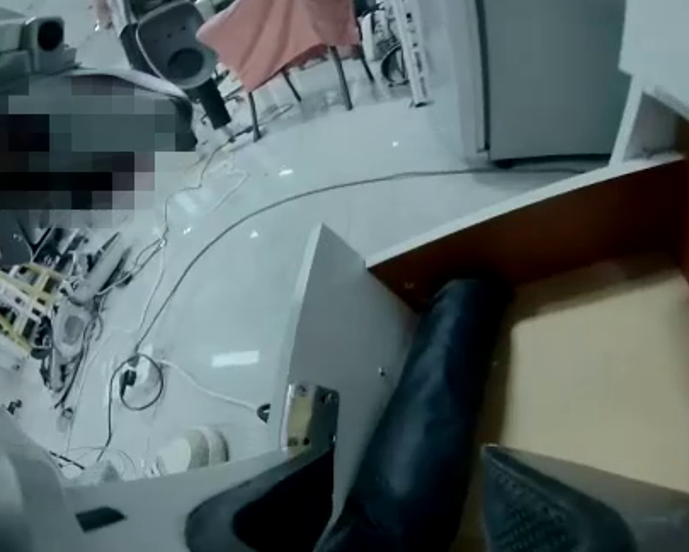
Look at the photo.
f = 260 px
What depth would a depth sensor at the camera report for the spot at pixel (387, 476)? About 10.9 centimeters from the camera.
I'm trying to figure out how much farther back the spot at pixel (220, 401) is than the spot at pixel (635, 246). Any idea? Roughly 25.0 centimeters.
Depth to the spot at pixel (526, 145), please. I'd say 41.5 centimeters.
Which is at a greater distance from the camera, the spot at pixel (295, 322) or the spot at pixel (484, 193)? Probably the spot at pixel (484, 193).
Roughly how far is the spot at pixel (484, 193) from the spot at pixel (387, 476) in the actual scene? Just about 50.0 centimeters.
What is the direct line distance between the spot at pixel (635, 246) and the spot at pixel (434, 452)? Straight line: 24.9 centimeters.
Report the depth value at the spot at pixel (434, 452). 10.9 centimeters or so.
